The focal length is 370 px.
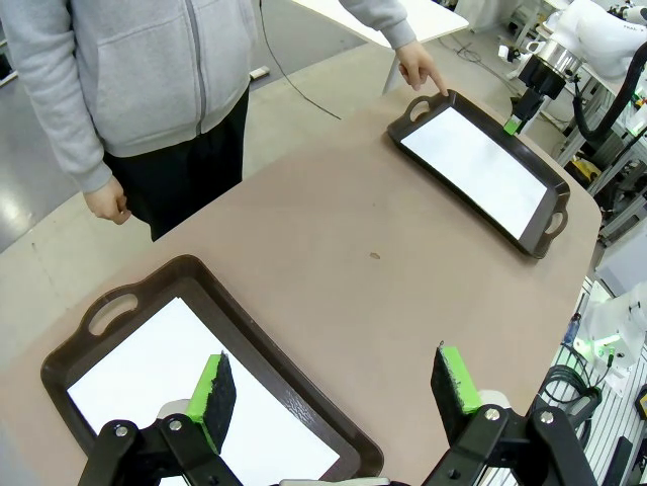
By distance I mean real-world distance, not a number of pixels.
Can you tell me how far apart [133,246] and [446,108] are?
51.84 inches

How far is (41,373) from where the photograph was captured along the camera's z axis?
1.170 feet

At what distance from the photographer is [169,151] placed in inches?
24.53

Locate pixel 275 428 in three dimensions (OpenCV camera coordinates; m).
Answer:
(-0.055, 0.227, 0.412)

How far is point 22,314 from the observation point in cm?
117.3

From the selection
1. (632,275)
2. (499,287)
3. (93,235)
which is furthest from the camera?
(632,275)

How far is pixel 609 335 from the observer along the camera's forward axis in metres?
0.656

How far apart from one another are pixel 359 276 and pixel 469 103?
1.770 ft

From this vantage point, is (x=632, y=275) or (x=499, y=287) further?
(x=632, y=275)

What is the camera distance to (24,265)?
127.9cm

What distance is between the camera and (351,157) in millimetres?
657

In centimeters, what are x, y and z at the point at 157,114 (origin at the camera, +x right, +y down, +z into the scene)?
(-26.0, -20.7, 51.9)

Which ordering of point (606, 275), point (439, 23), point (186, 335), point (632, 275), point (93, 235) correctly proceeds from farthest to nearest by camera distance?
point (606, 275) → point (632, 275) → point (93, 235) → point (439, 23) → point (186, 335)

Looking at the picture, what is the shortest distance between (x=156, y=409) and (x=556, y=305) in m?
0.681

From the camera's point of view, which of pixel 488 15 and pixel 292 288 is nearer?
pixel 292 288

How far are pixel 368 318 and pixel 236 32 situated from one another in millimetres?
496

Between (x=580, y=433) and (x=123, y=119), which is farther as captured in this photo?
(x=580, y=433)

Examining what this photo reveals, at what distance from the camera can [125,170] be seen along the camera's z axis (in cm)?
61.7

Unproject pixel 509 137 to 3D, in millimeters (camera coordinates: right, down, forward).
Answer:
(438, -250, 748)

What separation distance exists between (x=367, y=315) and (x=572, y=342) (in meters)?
0.588

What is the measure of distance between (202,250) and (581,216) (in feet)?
2.722

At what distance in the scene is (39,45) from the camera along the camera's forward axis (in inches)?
12.76

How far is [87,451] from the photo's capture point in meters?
0.333
